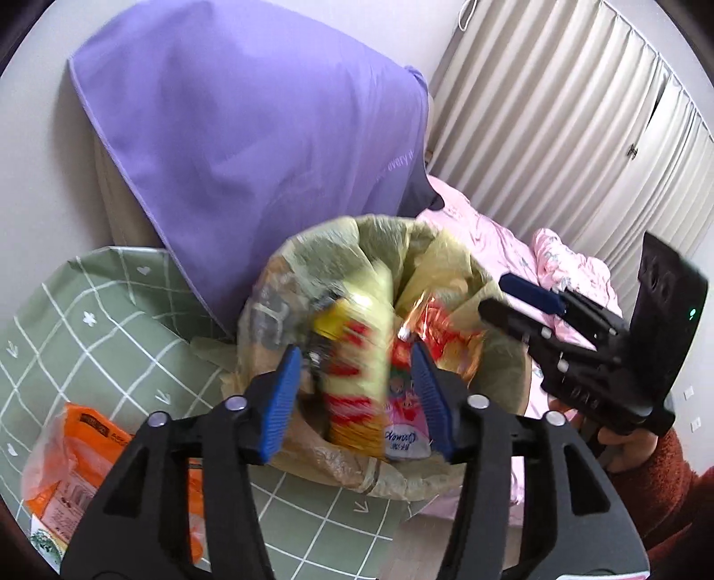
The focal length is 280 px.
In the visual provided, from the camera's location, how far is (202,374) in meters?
0.208

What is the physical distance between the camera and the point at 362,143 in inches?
12.94

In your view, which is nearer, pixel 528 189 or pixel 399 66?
pixel 399 66

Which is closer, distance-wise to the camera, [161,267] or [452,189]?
[161,267]

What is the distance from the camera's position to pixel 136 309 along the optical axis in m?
0.204

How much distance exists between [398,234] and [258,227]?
0.123 meters

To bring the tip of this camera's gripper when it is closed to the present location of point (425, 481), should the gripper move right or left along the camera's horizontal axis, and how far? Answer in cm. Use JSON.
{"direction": "right", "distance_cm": 4.3}

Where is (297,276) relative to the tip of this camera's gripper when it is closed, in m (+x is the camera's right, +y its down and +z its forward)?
(-0.038, -0.041, 0.055)

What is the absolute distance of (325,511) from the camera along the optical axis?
0.570 feet

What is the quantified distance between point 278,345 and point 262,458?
0.096m

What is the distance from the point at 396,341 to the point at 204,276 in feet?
0.572

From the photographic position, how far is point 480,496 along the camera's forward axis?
4.3 centimetres

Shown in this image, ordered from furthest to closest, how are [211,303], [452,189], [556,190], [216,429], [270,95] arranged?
1. [556,190]
2. [452,189]
3. [211,303]
4. [270,95]
5. [216,429]

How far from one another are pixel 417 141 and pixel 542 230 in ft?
3.993

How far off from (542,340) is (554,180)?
6.319ft

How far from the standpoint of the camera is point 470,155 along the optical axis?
158.2cm

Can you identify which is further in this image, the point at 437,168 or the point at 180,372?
the point at 437,168

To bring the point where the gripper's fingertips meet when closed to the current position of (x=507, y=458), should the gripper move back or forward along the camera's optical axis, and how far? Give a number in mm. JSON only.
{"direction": "back", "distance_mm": 78}

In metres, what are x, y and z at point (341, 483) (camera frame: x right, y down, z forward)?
(-0.007, 0.108, 0.121)

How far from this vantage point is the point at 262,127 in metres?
0.193

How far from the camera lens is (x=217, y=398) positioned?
202 mm

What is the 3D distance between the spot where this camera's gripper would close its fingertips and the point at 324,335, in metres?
0.059

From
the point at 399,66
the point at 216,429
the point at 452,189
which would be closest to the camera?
the point at 216,429

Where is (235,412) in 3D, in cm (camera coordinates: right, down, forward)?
(-3.6, 3.9, 7.2)

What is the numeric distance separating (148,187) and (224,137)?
7.4cm

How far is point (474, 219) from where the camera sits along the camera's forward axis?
1266mm

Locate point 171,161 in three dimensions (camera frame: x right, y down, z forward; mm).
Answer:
(-143, -97, 164)
